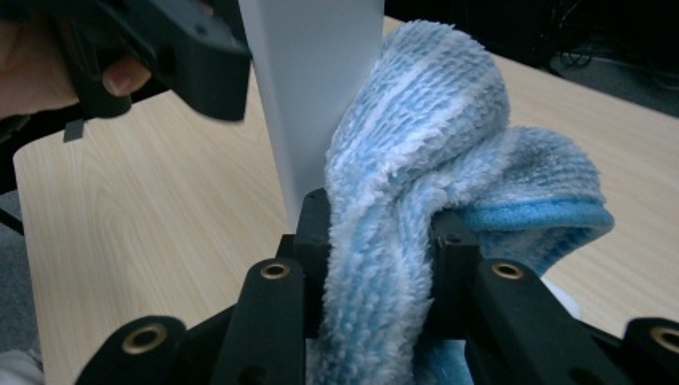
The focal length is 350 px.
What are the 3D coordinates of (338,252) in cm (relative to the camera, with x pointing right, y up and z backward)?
(0.0, -1.3, -7.5)

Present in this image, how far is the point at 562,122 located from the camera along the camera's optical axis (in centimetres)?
38.6

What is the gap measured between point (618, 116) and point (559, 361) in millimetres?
454

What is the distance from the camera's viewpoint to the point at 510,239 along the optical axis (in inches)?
3.66

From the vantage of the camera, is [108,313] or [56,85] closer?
[56,85]

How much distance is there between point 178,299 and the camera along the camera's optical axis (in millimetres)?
264

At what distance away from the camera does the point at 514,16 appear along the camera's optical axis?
1512 mm

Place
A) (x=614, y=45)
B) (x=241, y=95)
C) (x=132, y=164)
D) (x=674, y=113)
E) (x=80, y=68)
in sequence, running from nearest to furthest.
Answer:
(x=241, y=95)
(x=80, y=68)
(x=132, y=164)
(x=674, y=113)
(x=614, y=45)

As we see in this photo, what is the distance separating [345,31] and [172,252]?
0.27 meters

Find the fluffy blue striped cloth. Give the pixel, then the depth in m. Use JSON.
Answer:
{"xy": [417, 201], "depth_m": 0.081}

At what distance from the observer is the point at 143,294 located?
0.883 ft

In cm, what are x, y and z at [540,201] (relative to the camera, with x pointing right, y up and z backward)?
(5.0, -0.2, -8.6)

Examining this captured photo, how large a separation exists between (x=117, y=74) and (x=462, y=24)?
69.08 inches

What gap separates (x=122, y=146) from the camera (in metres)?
0.41

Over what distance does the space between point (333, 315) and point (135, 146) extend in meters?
0.42

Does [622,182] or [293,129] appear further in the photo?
[622,182]

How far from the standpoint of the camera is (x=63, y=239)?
1.028ft

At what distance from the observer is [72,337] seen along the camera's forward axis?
0.814ft
